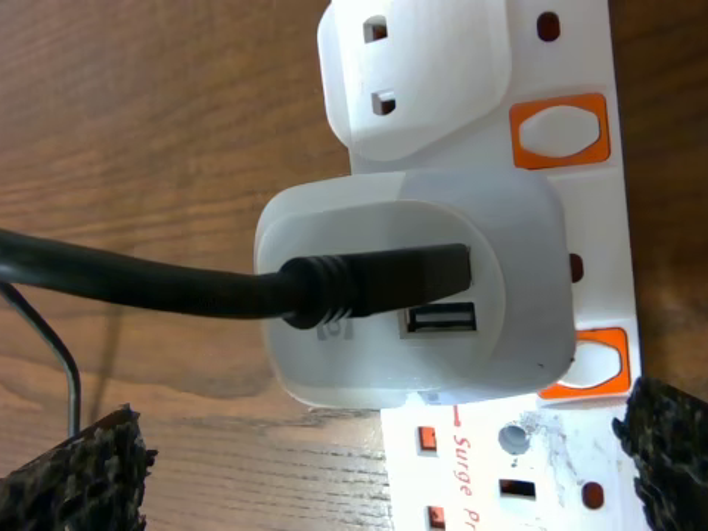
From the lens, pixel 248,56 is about 0.170 m away.
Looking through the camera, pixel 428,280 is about 0.067 m away.
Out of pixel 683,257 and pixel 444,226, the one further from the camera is pixel 683,257.
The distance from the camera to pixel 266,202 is 0.173 m.
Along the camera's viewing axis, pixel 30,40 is 0.220 m out.
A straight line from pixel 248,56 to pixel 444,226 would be 0.121 m long.
